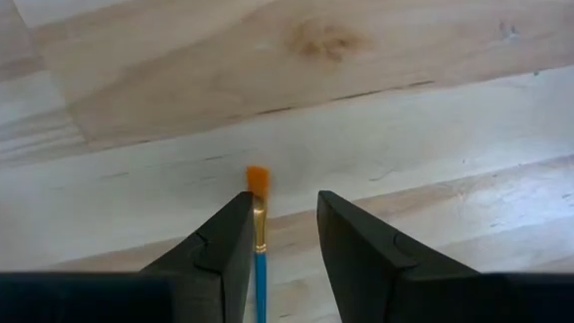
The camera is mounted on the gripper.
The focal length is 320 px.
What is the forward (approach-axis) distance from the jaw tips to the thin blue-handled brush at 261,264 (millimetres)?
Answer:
I'd say 17 millimetres.
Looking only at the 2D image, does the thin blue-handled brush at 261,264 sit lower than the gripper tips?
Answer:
Yes.
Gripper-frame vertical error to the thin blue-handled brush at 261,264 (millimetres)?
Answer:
It's 40 millimetres down in the gripper's frame.
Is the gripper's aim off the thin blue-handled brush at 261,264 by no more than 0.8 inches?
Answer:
No.
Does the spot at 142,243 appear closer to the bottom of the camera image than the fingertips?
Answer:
Yes.
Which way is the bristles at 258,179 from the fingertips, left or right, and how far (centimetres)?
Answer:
That's 1.0 centimetres left.
